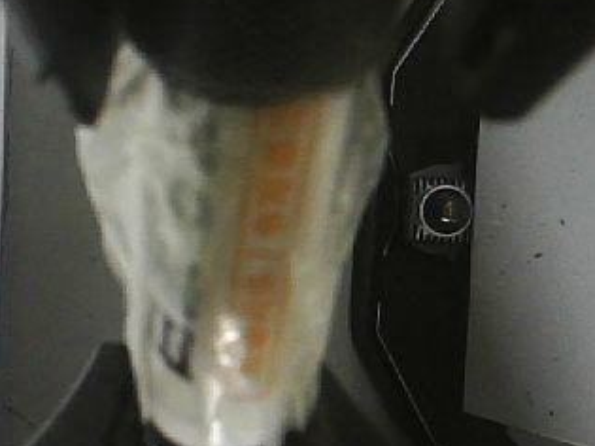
> Give me the range from the camera to the surface at (27, 339). Reply in plain English.
The surface at (27, 339) lies at roughly 1062 mm from the camera.
> How much distance separates the camera from the surface at (482, 197)? Reply in plain English.
From where the picture was taken, the surface at (482, 197) is about 861 mm away.
> Camera distance of the surface at (102, 180)? Reply in plain English.
In camera coordinates, the surface at (102, 180) has a depth of 77 mm.
> Camera distance of the surface at (339, 72)? Reply in plain English.
The camera sees the surface at (339, 72) at a depth of 63 mm.
> Depth-wise, how much farther is the surface at (450, 284) than the surface at (259, 367)? Reply in plain English.
Seen from the camera, the surface at (450, 284) lies further off than the surface at (259, 367) by about 834 mm.
